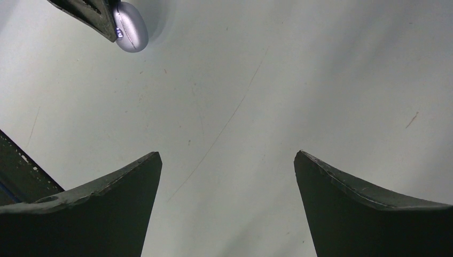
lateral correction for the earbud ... Left.
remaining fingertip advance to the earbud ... 20 cm.
